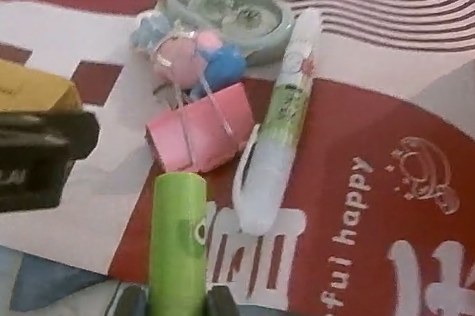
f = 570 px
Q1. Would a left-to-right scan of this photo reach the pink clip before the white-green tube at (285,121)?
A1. Yes.

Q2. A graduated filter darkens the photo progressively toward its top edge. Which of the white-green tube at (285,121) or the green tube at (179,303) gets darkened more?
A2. The white-green tube.

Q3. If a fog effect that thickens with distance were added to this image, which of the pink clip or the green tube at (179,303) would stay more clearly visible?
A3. The green tube.

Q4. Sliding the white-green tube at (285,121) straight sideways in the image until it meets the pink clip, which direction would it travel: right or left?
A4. Left.

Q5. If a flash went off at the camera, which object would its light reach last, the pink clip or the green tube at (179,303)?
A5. The pink clip.

